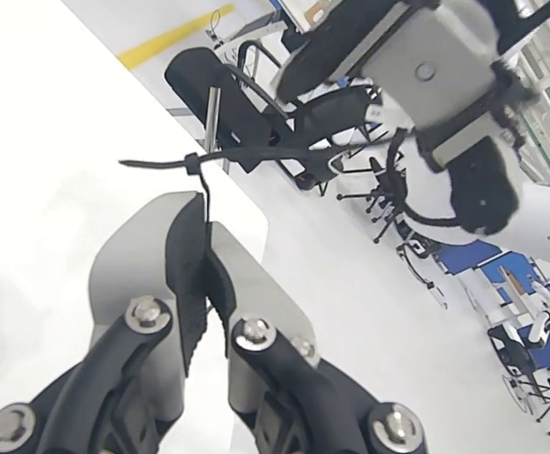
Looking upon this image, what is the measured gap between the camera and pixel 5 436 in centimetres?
6.2

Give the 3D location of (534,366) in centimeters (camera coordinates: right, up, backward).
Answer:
(286.9, -156.0, -483.6)

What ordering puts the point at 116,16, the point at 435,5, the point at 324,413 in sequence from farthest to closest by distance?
the point at 116,16 > the point at 435,5 > the point at 324,413

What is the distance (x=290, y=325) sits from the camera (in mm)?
94

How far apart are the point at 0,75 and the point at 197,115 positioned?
0.849 m

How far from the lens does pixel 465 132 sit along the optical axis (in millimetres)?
188

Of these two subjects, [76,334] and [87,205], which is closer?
[76,334]

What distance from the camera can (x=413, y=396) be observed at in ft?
9.235

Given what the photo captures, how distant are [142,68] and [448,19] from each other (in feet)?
7.399

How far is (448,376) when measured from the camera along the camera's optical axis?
11.327 ft

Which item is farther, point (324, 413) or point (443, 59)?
point (443, 59)

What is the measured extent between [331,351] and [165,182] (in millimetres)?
1955

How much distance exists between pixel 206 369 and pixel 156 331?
1.271 feet

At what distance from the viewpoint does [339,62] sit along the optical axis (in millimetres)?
178

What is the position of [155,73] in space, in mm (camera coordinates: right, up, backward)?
(-678, 888, -2204)

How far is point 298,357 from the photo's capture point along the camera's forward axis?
0.085 metres

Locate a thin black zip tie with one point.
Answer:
(195, 166)

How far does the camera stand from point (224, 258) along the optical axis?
113 millimetres
